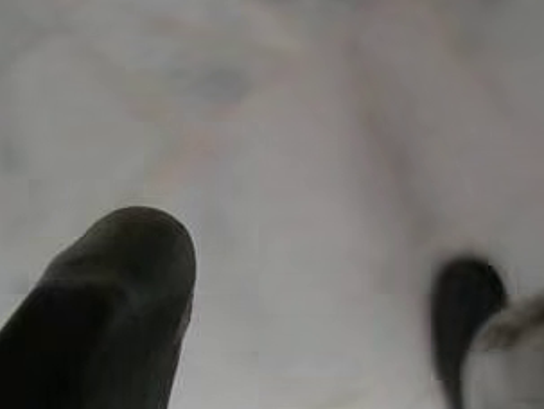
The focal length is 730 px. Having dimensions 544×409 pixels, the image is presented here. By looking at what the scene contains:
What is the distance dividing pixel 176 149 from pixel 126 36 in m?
0.104

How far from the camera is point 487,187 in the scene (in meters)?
0.579

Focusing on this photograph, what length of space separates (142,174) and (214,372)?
0.571ft

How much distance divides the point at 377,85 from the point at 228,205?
0.516ft

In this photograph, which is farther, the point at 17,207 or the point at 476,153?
the point at 17,207

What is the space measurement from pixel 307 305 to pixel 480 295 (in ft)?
0.462

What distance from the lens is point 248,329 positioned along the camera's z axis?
0.614m

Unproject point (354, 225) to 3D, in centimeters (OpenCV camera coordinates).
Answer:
(6.8, 1.7, 59.7)

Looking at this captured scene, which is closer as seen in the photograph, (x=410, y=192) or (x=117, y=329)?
(x=117, y=329)

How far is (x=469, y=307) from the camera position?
56.3 cm

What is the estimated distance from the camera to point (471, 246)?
1.907 ft

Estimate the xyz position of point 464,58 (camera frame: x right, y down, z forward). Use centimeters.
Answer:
(15.6, -11.9, 58.2)

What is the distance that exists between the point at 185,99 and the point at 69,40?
11.3cm

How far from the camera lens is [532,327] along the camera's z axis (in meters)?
0.270

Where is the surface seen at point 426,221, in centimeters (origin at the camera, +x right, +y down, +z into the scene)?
(12.6, 1.4, 58.7)

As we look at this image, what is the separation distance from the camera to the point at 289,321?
0.607 m

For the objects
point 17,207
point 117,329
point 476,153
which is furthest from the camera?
point 17,207

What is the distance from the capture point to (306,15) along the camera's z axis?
0.604m

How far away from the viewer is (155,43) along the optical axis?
2.054 feet

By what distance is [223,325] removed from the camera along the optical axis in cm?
61.8

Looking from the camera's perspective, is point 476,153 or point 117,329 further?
point 476,153

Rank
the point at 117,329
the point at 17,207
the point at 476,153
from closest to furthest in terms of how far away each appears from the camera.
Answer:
the point at 117,329, the point at 476,153, the point at 17,207

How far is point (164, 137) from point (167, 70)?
0.180 feet
